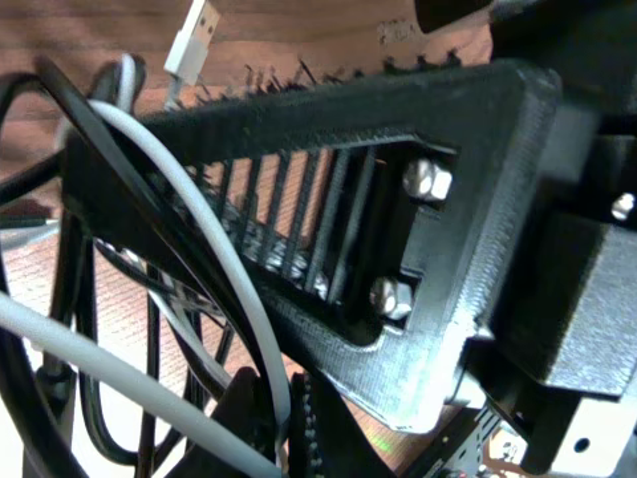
Is the point at (263, 57) nearer to the camera than the point at (112, 319), or the other way round? the point at (112, 319)
Is the point at (374, 375) nearer to the camera than the point at (138, 339), or the other way round? the point at (374, 375)
Is the point at (495, 25) nearer to the camera than the point at (414, 32), or the other way round? the point at (495, 25)
How far into the scene is the point at (246, 239), counting from the camera? Use millimeters. A rough figure will do. 85 mm
distance from the point at (374, 375) to the point at (138, 339)? Use millimeters. A rough figure will do. 192 mm
need distance the point at (495, 25) to the point at (246, 239)
Use millimeters. A rough figure will do. 85 mm
